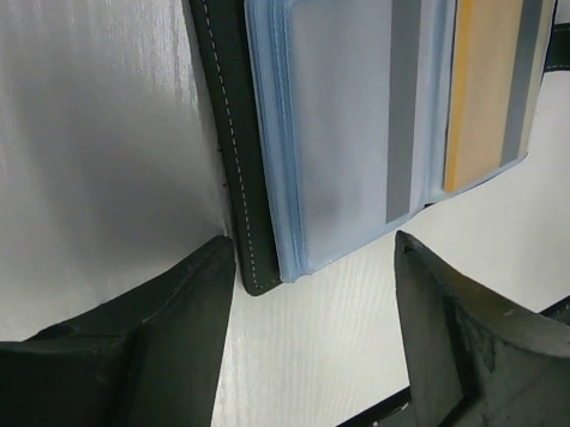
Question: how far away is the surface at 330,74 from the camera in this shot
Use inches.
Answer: 5.3

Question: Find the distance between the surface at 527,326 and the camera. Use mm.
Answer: 75

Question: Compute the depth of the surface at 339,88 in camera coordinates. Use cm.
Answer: 13.8

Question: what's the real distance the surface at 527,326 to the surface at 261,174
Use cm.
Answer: 8.5

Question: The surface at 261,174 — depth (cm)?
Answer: 13.9

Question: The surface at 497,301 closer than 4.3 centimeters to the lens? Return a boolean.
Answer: false

